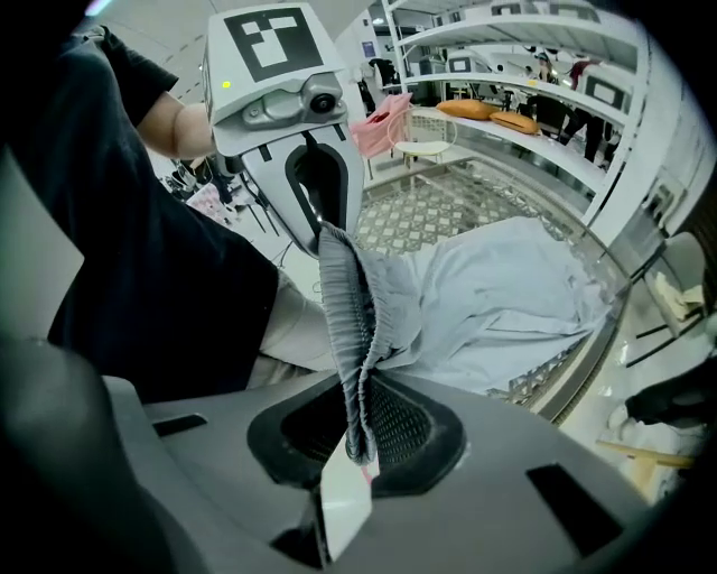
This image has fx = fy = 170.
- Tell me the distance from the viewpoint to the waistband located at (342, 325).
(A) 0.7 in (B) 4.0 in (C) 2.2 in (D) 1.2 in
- B
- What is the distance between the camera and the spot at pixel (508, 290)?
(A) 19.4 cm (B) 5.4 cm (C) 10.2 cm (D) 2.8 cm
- A
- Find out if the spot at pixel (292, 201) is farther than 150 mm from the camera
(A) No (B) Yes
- A
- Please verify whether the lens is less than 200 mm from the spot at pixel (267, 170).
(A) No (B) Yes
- B
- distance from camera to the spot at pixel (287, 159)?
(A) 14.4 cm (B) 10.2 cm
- B
